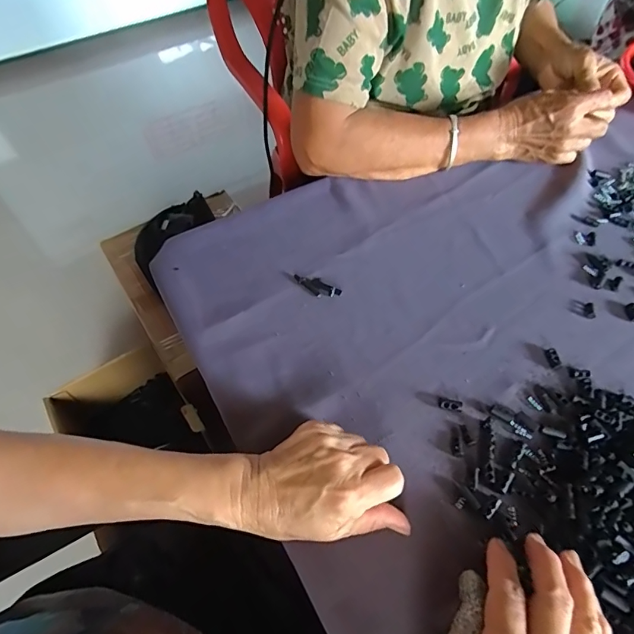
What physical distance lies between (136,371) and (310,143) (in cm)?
57.3

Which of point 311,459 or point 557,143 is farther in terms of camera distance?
point 557,143

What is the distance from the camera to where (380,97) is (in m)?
0.589

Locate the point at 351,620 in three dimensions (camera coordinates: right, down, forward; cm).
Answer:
(2.3, 20.3, 29.6)

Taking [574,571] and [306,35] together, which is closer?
[574,571]

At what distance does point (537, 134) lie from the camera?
50.8 centimetres

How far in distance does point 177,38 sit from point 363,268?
2.152 m

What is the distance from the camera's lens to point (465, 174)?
0.546 metres

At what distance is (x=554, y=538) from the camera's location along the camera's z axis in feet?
1.026

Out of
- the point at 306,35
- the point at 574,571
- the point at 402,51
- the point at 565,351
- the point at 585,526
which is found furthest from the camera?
the point at 402,51

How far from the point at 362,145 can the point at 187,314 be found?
273 mm

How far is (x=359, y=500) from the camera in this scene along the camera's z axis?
11.29 inches

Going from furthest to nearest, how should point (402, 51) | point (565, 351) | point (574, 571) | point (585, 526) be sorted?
point (402, 51) → point (565, 351) → point (585, 526) → point (574, 571)

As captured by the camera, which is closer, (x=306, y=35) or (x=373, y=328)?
(x=373, y=328)

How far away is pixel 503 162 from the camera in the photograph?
555 mm

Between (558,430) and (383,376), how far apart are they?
5.79 inches

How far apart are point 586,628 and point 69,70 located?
96.94 inches

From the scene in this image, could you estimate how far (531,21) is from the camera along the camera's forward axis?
662 mm

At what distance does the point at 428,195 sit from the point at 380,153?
0.075 meters

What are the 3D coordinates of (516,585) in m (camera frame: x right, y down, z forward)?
(0.118, 0.159, 0.262)

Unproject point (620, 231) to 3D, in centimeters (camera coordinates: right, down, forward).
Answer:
(33.5, -9.4, 48.8)

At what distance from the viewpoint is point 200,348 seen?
41.0cm

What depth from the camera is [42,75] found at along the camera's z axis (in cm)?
194.3
